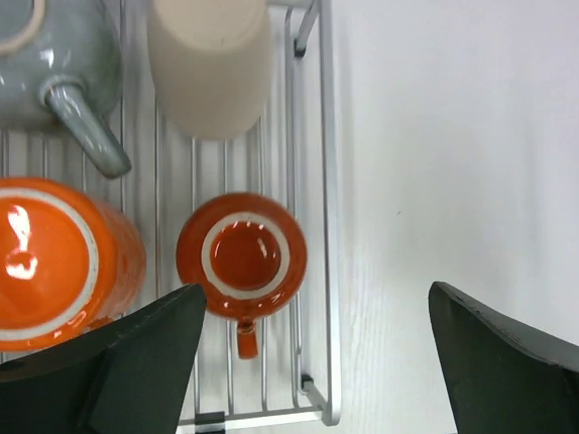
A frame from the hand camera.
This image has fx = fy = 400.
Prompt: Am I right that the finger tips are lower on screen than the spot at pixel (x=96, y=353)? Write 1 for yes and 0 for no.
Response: 0

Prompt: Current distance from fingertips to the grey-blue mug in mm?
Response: 173 mm

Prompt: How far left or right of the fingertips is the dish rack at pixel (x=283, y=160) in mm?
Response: left 28 mm

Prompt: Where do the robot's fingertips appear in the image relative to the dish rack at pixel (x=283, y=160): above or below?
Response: below

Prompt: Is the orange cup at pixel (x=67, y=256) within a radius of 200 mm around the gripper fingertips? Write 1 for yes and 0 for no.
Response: 1

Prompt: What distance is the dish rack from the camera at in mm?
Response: 345 mm

